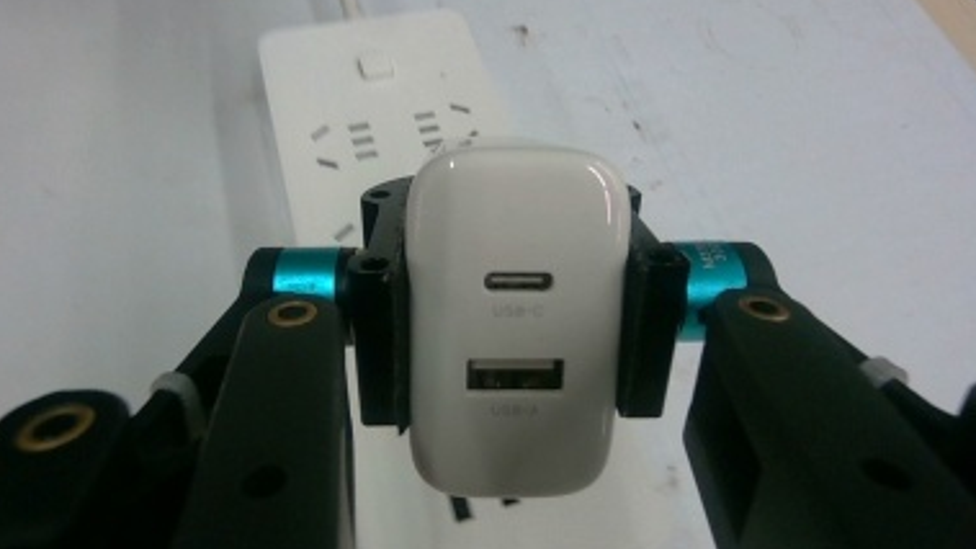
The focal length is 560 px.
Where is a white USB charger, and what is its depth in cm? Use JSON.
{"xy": [516, 320], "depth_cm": 8.8}
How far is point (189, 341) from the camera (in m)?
0.20
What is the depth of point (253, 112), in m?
0.24
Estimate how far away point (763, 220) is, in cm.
24.4
